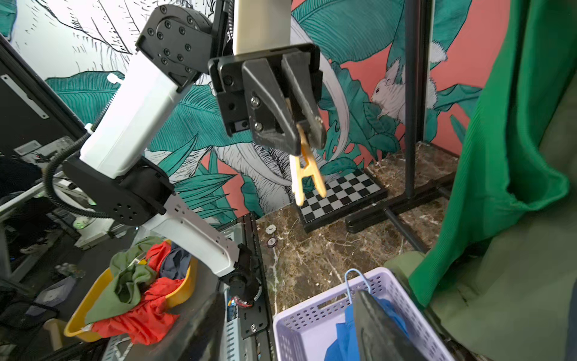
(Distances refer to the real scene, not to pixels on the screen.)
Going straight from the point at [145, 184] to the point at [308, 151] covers 0.289 meters.
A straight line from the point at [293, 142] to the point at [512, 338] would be 0.283 meters long.
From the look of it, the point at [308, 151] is 0.161 meters from the camera.
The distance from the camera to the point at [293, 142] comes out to 0.132 meters.
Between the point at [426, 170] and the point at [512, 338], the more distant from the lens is the point at [426, 170].
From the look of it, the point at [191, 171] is 0.674 meters from the camera.
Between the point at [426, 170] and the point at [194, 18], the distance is 0.726 meters.
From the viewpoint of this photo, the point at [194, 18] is 0.202 meters away.
